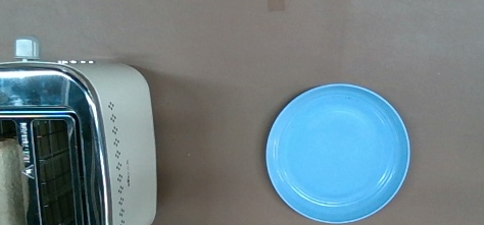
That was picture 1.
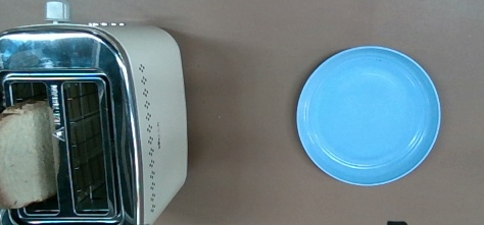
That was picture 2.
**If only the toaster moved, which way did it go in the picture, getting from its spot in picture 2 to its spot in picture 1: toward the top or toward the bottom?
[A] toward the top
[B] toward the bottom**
[B]

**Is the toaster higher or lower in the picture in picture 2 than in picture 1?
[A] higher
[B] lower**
[A]

